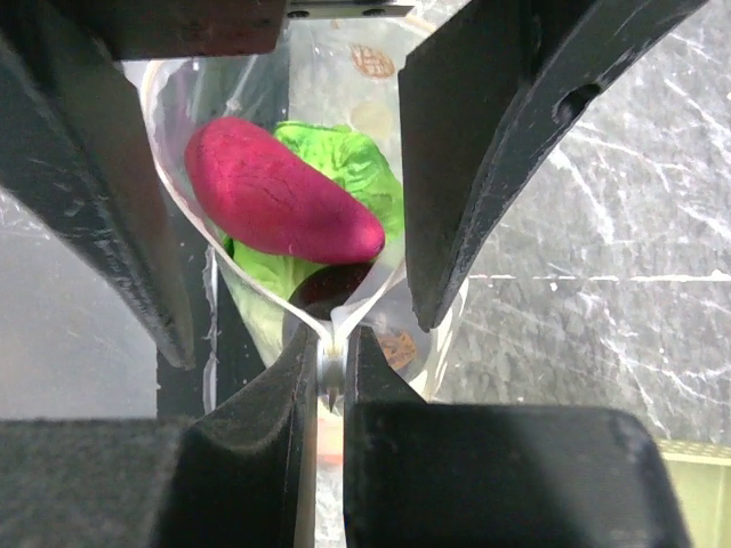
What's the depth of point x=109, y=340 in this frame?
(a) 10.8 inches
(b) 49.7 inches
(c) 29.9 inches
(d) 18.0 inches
d
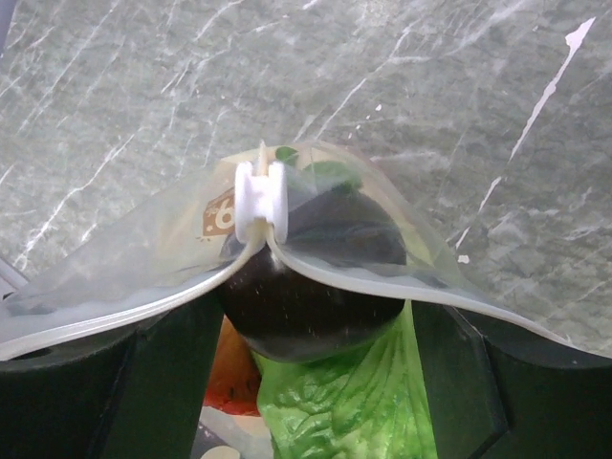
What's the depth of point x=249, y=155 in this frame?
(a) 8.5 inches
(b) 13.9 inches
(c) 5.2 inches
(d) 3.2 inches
b
